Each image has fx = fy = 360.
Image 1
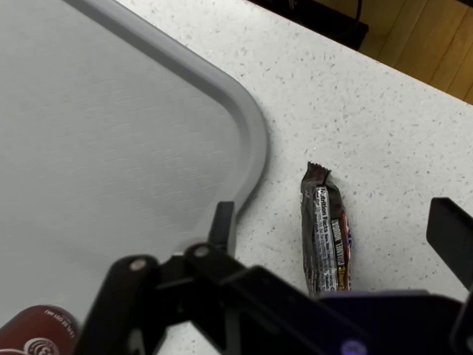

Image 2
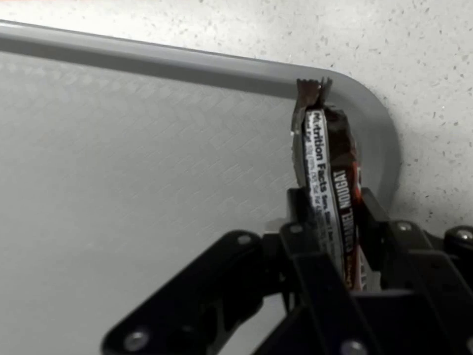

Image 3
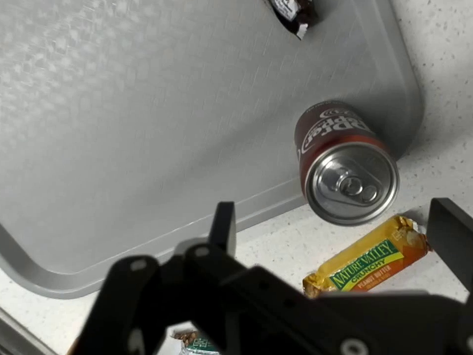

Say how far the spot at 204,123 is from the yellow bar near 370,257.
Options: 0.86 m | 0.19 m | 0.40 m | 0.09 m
0.19 m
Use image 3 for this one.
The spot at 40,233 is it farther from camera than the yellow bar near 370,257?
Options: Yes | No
Yes
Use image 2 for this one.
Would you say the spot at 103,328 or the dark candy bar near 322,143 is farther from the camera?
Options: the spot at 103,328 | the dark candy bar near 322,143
the spot at 103,328
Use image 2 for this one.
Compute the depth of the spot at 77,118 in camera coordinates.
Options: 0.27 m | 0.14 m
0.27 m
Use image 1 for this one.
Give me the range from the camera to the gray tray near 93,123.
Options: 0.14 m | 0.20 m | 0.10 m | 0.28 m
0.28 m
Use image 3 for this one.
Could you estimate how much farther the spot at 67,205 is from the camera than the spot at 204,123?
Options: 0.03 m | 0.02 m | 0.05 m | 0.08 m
0.05 m
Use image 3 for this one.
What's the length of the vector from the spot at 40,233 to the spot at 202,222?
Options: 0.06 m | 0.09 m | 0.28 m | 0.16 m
0.16 m
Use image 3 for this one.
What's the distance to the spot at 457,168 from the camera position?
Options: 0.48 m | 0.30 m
0.30 m
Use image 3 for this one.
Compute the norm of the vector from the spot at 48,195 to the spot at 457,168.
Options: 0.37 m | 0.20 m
0.37 m
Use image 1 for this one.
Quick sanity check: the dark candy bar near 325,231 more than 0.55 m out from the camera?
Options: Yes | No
No
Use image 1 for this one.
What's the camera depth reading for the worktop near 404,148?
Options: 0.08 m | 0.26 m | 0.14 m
0.26 m
